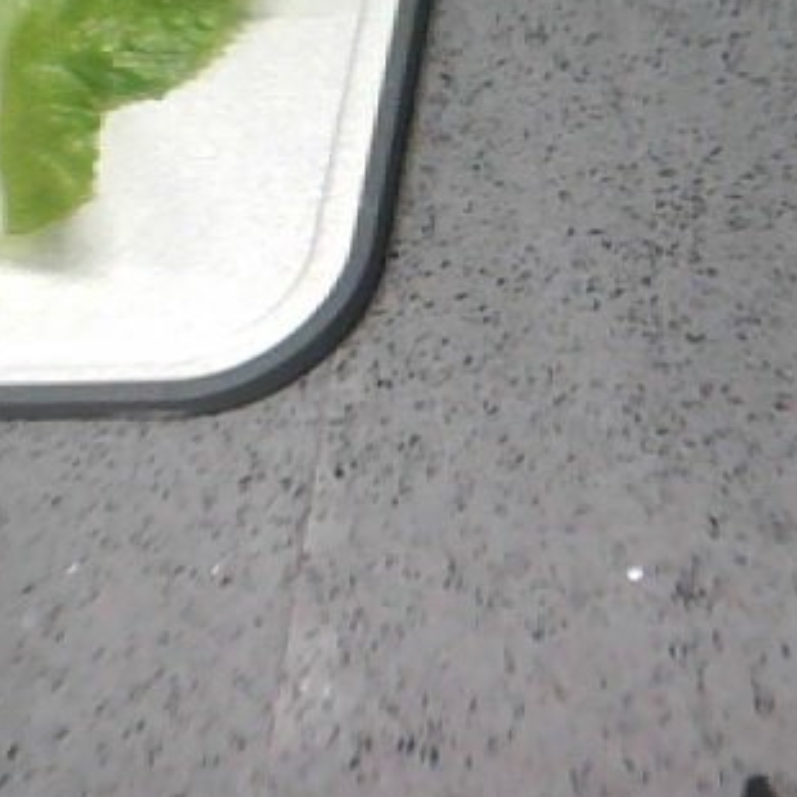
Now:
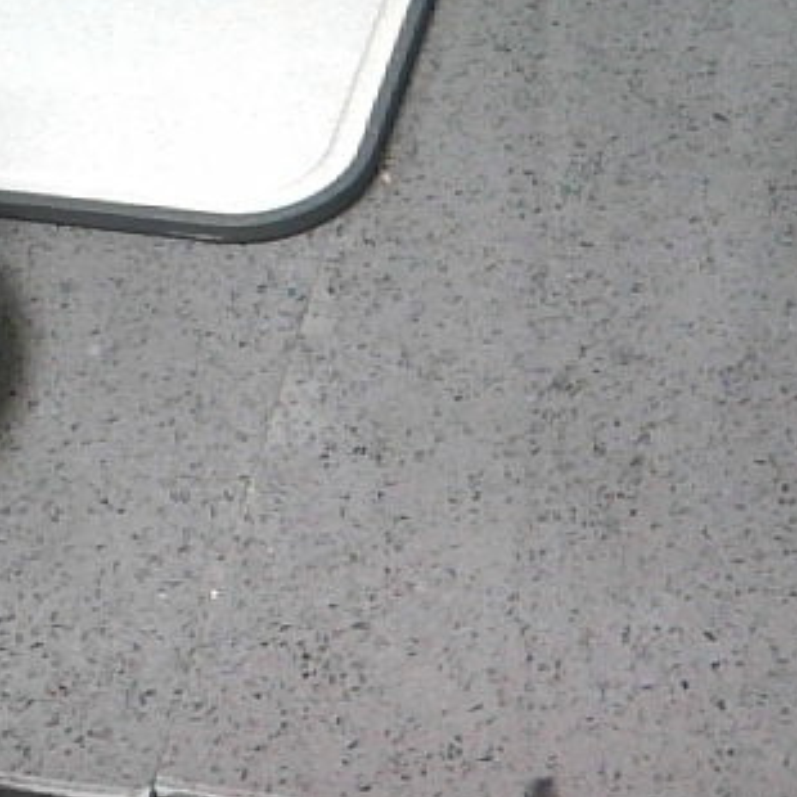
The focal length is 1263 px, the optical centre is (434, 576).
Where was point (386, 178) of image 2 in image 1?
[398, 274]
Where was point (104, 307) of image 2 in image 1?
[38, 545]
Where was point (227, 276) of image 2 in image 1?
[197, 470]
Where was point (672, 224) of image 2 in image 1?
out of view
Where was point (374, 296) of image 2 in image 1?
[400, 474]
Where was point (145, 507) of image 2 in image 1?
out of view
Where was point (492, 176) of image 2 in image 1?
[545, 246]
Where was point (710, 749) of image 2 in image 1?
out of view
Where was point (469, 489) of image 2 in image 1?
out of view
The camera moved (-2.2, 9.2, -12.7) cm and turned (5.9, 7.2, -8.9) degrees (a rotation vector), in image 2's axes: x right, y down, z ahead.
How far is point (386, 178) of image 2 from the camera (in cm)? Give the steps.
In image 1: (398, 274)
Lens distortion: small
Without the rotation = (398, 274) rotated by (-5.9, -7.2, 8.9) degrees = (277, 392)
Shift in y = 392 - 178 = 214 px
Pixels from centre = 392 - 576 = -184 px
Depth = (focal length * move down - pixels from centre * move ahead) / shift = (1263 * 9.2 - (-184) * (-12.7)) / 214 = (11619.6 - 2336.8) / 214 = 9282.8 / 214 = 43.4 cm
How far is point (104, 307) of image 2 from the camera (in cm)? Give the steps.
In image 1: (38, 545)
Lens distortion: small
Without the rotation = (38, 545) rotated by (-5.9, -7.2, 8.9) degrees = (-144, 600)
Shift in y = 600 - 307 = 293 px
Pixels from centre = 600 - 576 = 24 px
Depth = (focal length * move down - pixels from centre * move ahead) / shift = (1263 * 9.2 - 24 * (-12.7)) / 293 = (11619.6 - (-304.8)) / 293 = 11924.4 / 293 = 40.7 cm
